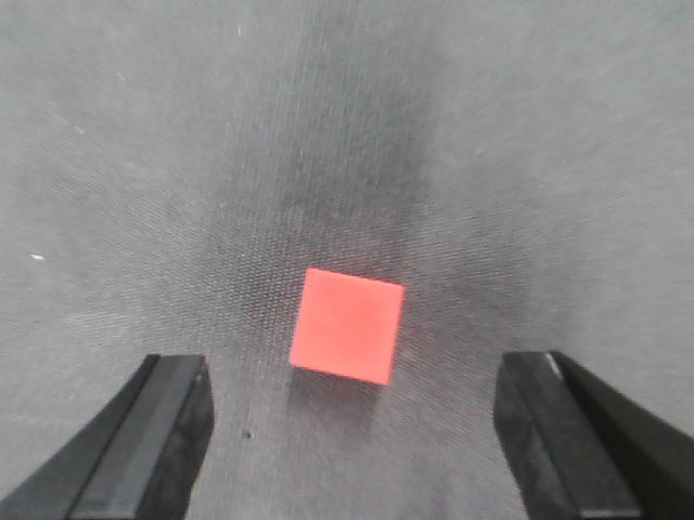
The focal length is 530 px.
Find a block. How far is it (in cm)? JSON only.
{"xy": [348, 325], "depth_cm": 18.2}
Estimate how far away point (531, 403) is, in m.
0.10
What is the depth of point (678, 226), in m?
0.22
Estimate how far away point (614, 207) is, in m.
0.22
